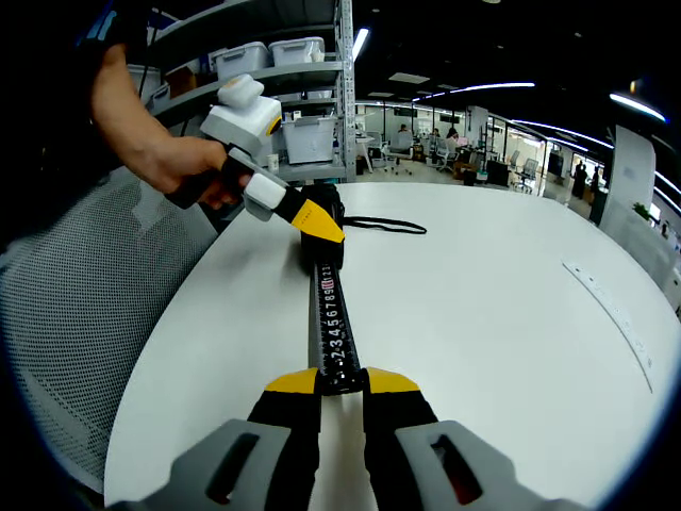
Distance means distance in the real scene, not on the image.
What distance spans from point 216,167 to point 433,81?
6034 millimetres

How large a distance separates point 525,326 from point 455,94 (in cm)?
674.6

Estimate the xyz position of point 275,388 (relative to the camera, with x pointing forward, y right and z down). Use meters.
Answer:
(0.081, -0.029, 0.052)

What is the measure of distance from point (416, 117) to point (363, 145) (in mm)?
2689

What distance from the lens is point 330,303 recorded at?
0.540 feet

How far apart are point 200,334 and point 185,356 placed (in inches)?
1.06

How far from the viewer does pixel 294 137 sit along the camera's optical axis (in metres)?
1.06

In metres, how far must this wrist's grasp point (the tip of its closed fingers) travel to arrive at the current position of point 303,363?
0.05

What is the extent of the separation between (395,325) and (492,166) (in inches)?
199.89

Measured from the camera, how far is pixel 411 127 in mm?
5033

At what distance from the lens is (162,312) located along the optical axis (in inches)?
8.72

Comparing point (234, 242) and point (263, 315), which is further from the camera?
point (234, 242)

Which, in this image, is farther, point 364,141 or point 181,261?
point 364,141

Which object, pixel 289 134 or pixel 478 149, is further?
pixel 478 149

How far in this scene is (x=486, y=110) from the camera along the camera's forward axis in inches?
158.13

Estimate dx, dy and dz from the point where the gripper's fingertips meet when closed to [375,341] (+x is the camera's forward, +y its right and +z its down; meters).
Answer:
(0.044, 0.020, 0.000)

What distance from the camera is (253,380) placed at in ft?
0.46

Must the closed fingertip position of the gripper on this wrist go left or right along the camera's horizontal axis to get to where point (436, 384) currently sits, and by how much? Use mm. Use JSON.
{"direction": "right", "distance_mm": 61}

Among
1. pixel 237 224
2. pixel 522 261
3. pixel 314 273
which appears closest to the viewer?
pixel 314 273

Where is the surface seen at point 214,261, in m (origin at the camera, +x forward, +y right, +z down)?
(0.280, -0.183, -0.003)

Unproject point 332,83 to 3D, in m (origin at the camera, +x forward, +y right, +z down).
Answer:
(1.095, -0.074, -1.146)

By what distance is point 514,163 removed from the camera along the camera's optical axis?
3.82 metres

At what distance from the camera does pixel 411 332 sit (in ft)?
0.57

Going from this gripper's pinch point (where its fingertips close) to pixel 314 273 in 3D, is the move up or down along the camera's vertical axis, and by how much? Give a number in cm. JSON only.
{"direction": "up", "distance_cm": 5.2}

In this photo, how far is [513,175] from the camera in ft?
12.42

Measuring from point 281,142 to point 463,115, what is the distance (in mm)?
5969

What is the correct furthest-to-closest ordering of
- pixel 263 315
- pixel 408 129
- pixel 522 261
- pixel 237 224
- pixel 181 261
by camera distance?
pixel 408 129, pixel 237 224, pixel 181 261, pixel 522 261, pixel 263 315
